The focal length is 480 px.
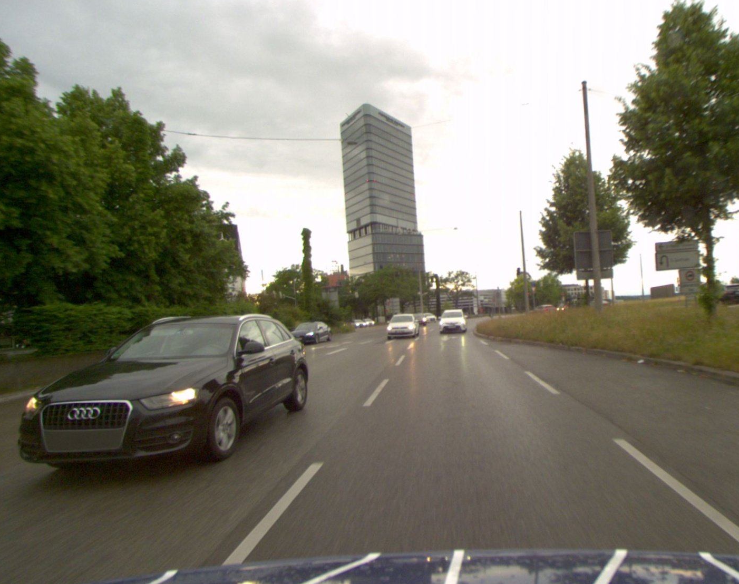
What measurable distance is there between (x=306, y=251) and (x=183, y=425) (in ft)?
171

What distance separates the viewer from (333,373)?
14044mm

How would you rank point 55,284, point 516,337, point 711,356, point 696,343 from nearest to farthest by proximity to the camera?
point 711,356
point 696,343
point 516,337
point 55,284

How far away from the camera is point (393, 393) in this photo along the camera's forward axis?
966 cm

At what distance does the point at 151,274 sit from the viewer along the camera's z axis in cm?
2552

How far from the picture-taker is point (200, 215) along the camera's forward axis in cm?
2881

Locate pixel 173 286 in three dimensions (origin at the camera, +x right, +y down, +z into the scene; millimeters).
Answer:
(-9333, -183, 26340)

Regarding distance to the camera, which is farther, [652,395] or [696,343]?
[696,343]

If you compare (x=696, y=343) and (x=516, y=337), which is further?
(x=516, y=337)

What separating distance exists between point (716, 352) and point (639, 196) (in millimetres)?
5961

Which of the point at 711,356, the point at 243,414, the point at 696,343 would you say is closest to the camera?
the point at 243,414

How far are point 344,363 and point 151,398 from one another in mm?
11347

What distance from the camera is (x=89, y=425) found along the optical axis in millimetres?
4938

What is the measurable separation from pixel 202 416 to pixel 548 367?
376 inches

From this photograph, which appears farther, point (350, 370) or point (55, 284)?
point (55, 284)

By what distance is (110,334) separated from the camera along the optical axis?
2060 cm

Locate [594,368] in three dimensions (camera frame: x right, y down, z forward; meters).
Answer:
(5.95, 1.99, 11.63)

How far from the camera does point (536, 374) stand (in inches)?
436

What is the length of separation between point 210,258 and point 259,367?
82.6 feet

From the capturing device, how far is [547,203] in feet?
87.1

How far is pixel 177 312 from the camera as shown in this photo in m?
25.0

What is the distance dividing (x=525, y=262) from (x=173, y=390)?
49.8 metres

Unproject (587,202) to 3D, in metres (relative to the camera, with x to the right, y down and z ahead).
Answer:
(12.21, -4.99, 24.99)
